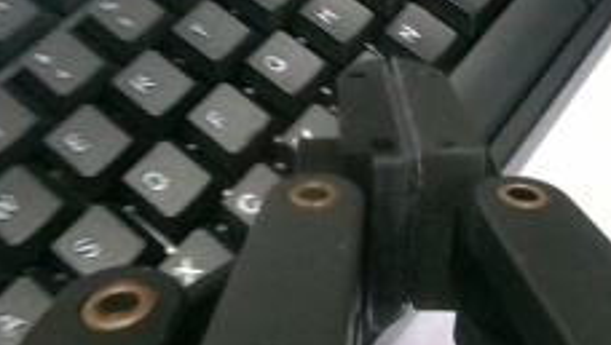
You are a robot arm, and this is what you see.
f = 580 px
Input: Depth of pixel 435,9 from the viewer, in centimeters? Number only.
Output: 14.6
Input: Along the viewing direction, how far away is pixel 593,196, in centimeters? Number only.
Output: 14.3
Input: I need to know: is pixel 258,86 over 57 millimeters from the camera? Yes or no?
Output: Yes
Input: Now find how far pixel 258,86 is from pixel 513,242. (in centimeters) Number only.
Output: 8.2
